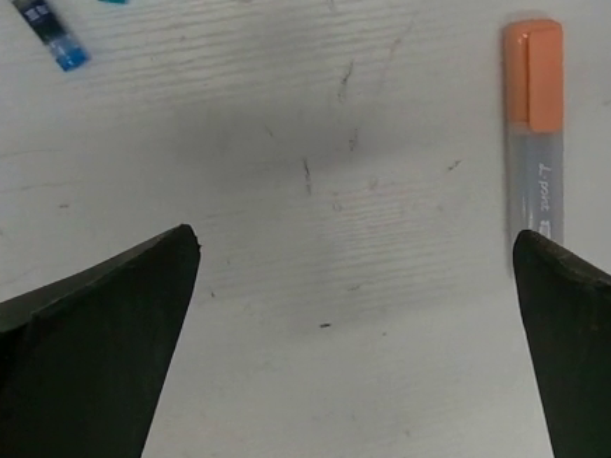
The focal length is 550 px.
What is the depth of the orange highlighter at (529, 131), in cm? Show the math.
Actual size ≈ 2.2 cm
Opposite edges: (509, 132), (562, 131)
Size in the image = √((562 - 509)² + (132 - 131)²) = 53 px
Distance = focal length · actual size / size in the image = 550 · 2.2 / 53 = 22.8 cm
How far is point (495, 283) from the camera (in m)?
0.260
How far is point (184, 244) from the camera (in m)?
0.135
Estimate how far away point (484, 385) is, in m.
0.273
